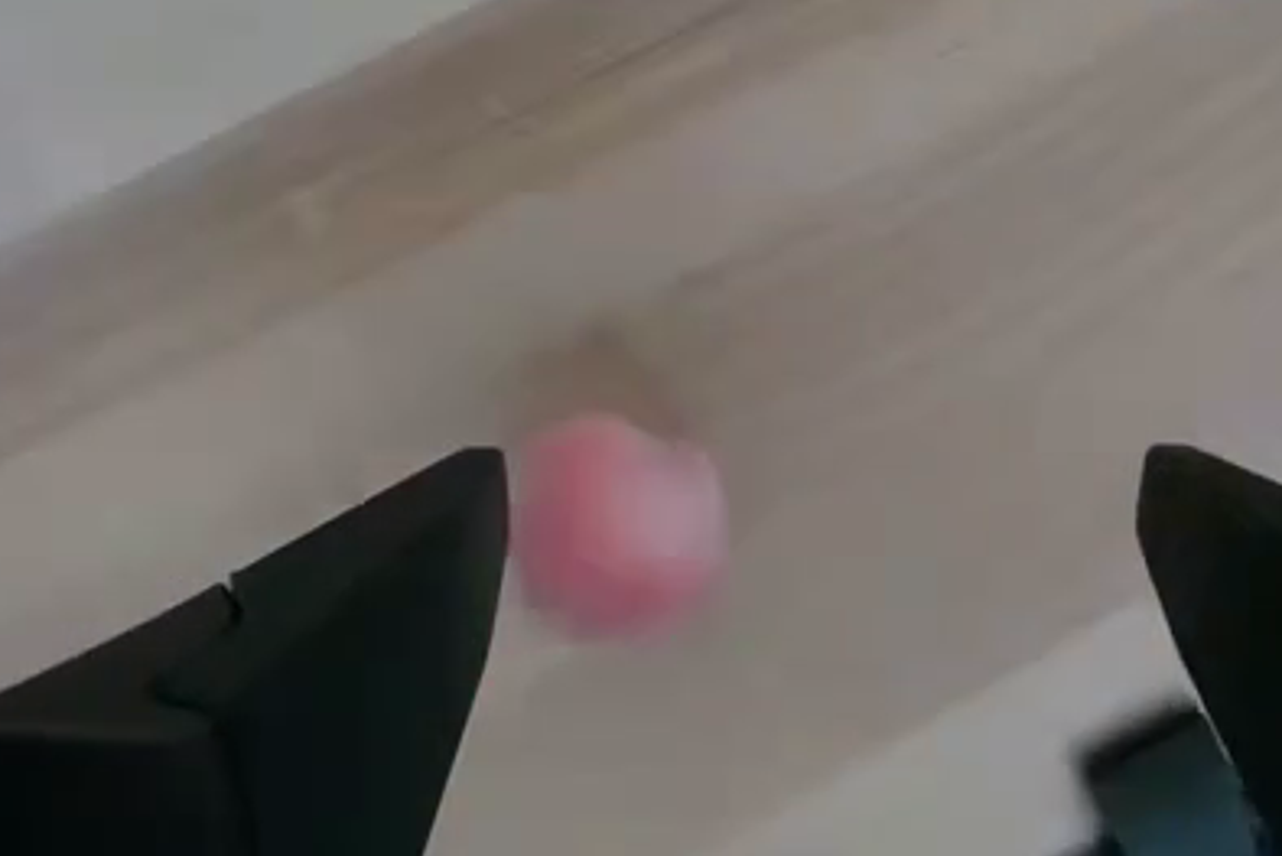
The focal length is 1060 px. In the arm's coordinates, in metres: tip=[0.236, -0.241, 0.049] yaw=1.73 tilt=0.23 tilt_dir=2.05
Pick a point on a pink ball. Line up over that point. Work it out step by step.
Pink ball: pixel (623, 525)
Spot straight below the gripper: (723, 342)
Error right in the image ≈ -0.018 m
Error up in the image ≈ -0.018 m
Image right, in the arm's axes = (cos(yaw), sin(yaw)) = (cos(1.73), sin(1.73)) = (-0.159, 0.987)
Image up, in the arm's axes = (-sin(yaw), cos(yaw)) = (-0.987, -0.159)
Move = error right × image right + error up × image up = -0.018 × (-0.159, 0.987) + (-0.018) × (-0.987, -0.159) = (0.021, -0.015) m
Target = tip + move = (0.236, -0.241) + (0.021, -0.015) = (0.257, -0.256) m
Distance to move = √(0.021² + (-0.015)²) = 0.026 m
Lined up to begin with (within 0.02 m)? 0.026 ≥ 0.02, so no
